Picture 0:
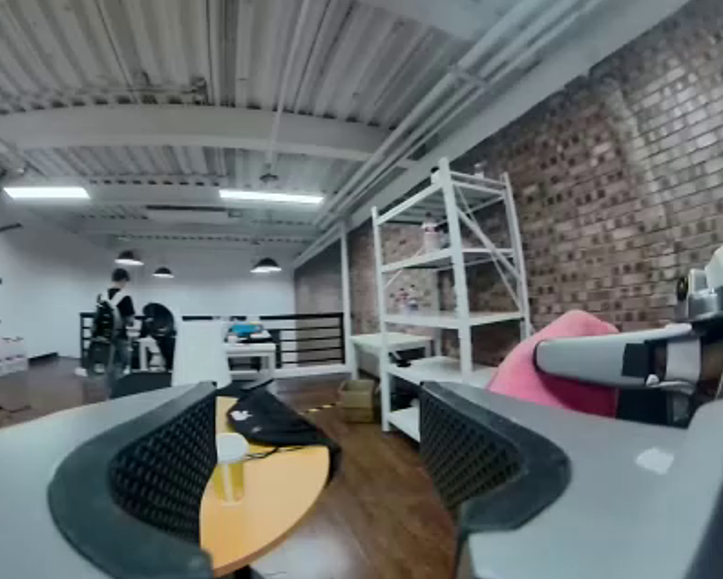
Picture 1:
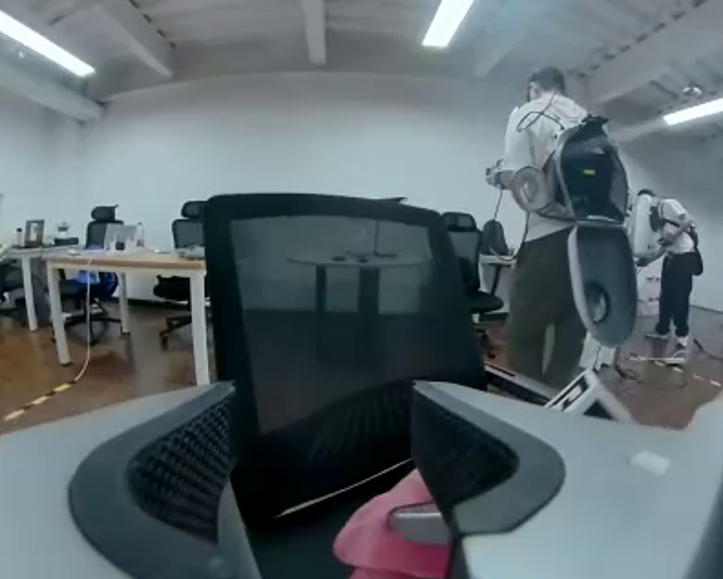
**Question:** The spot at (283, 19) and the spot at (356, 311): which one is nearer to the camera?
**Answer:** The spot at (356, 311).

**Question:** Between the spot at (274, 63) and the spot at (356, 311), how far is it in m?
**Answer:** Approx. 2.82 m.

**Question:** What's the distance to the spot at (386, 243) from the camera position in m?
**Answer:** Approx. 0.47 m.

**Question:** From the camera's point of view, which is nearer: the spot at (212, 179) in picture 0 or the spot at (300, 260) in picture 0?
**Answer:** The spot at (212, 179) in picture 0.

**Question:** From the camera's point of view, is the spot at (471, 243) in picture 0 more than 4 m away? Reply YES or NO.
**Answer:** NO.

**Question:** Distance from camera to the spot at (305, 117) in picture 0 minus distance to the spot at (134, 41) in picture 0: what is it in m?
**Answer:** Approx. 1.15 m.

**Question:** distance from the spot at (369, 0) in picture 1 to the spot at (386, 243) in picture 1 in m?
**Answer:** Approx. 2.51 m.

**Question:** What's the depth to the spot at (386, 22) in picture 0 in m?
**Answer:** Approx. 1.30 m.

